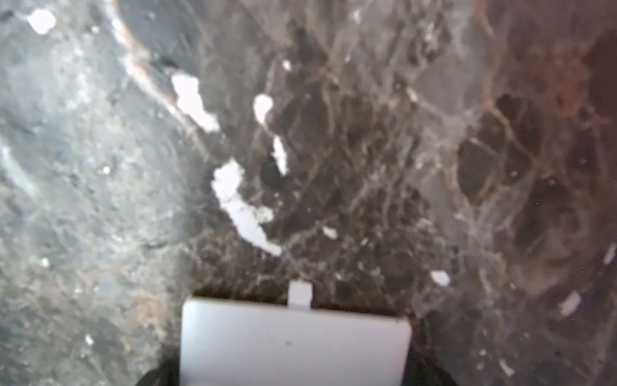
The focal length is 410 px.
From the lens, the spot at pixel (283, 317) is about 8.8 cm away.
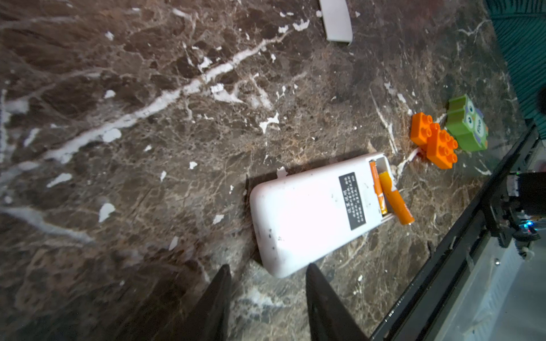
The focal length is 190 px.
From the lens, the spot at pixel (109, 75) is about 10.2 cm away.
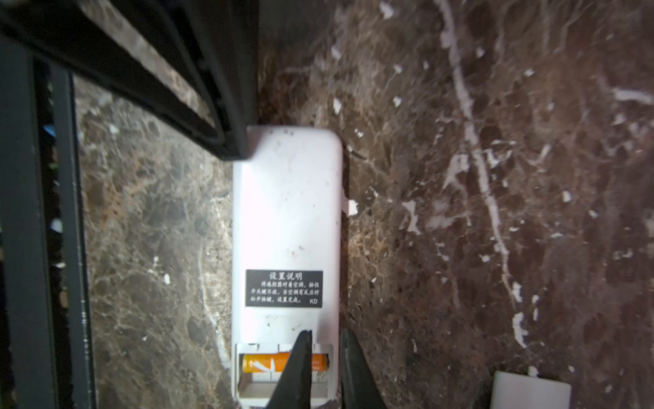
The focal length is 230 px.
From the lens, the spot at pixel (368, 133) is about 12.8 cm away.
